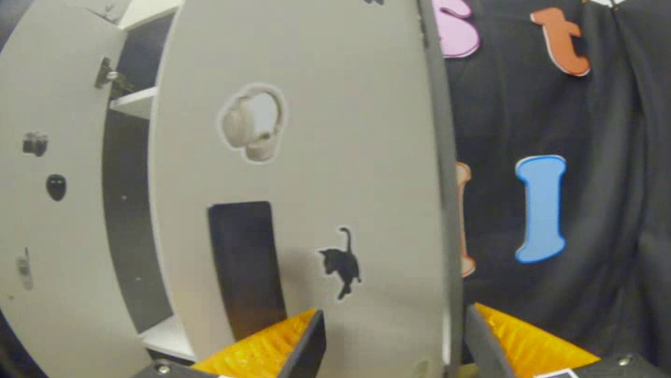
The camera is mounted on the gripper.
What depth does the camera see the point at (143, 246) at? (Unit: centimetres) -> 45.2 cm
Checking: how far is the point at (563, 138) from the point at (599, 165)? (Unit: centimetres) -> 15.6 cm
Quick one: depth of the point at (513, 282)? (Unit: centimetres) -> 64.9 cm
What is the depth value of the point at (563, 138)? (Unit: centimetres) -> 61.9 cm
